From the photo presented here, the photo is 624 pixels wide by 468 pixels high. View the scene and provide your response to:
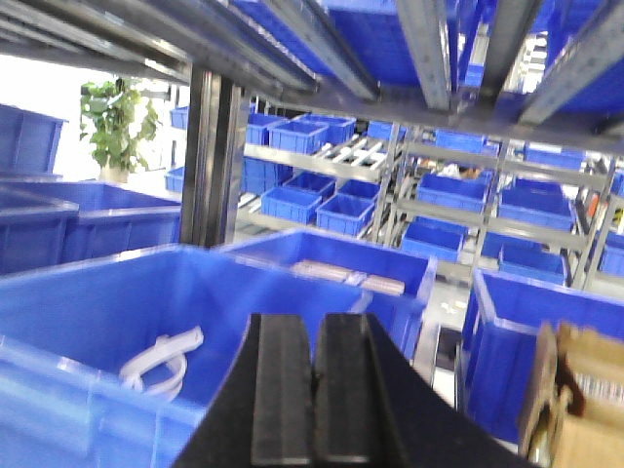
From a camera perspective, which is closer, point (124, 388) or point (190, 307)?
point (124, 388)

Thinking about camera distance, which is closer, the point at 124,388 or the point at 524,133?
the point at 124,388

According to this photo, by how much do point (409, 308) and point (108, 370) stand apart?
0.415 m

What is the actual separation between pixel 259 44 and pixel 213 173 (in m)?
0.333

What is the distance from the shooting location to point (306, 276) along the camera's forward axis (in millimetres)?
724

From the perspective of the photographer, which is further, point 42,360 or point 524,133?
point 524,133

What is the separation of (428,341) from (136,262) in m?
0.599

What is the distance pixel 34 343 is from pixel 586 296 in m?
1.000

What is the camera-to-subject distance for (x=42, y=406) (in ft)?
1.040

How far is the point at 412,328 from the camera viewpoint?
2.333 feet

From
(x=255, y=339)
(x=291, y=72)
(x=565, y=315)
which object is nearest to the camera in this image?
(x=255, y=339)

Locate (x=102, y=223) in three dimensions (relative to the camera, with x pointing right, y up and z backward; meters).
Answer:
(-0.380, -0.006, -0.884)

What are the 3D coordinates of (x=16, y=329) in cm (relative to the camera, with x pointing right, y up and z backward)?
(-29.4, -10.8, -48.4)

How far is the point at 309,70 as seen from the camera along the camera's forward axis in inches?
40.26

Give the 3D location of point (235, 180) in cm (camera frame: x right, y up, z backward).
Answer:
(-16.8, 8.7, -106.3)

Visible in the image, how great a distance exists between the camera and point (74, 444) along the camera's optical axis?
1.025 ft

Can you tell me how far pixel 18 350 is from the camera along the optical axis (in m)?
0.343

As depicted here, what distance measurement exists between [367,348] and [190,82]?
3.457ft

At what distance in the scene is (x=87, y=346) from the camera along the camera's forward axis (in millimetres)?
588

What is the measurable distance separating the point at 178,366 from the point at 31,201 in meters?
0.421

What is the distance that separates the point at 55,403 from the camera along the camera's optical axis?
1.040ft

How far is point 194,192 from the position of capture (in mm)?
1039

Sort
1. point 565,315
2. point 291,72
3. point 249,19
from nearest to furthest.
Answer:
point 249,19 → point 291,72 → point 565,315
